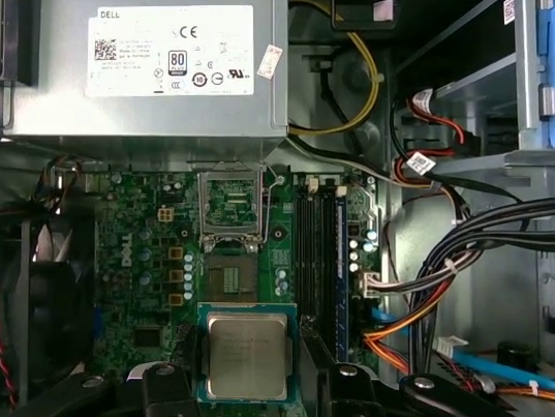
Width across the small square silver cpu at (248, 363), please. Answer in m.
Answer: It measures about 0.029 meters.
